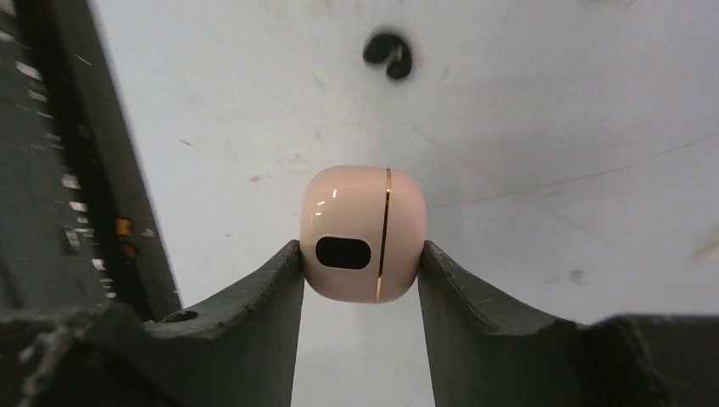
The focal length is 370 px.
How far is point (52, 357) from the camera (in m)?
0.03
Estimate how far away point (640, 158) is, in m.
0.23
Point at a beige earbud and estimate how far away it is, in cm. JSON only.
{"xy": [363, 220], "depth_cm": 12.1}
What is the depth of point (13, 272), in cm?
19.3
